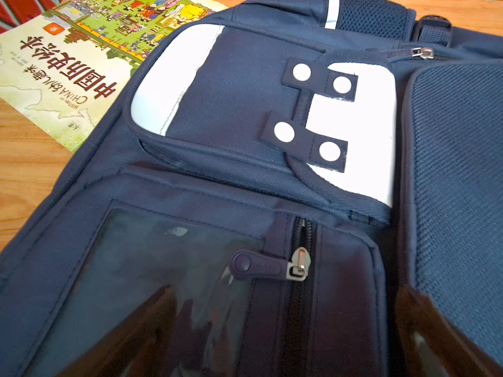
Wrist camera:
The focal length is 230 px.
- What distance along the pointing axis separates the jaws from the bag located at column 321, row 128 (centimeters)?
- 8.7cm
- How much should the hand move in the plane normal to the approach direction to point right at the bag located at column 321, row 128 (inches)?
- 1.1in to the right / 1.6in up
